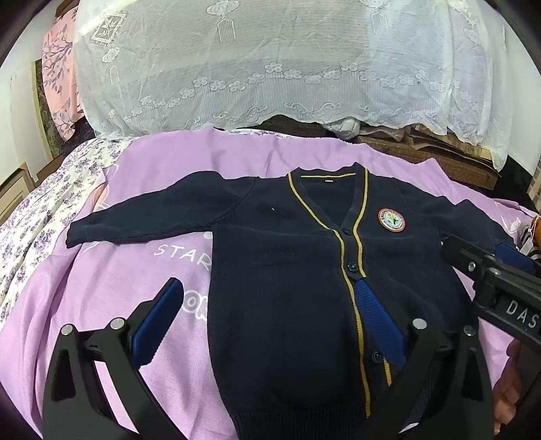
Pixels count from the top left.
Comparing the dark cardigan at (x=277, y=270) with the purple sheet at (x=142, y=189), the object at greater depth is the purple sheet.
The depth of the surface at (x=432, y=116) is 41.0 centimetres.
